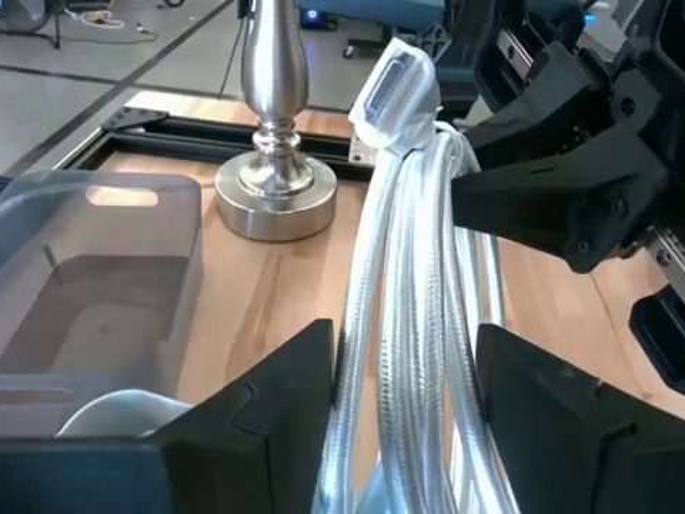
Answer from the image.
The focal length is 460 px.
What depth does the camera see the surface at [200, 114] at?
around 63.0 cm
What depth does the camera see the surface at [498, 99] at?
around 24.0 cm
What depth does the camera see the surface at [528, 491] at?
around 7.8 cm
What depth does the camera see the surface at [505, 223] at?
around 17.1 cm
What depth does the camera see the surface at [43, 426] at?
around 27.0 cm
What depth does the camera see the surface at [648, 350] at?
around 16.6 cm
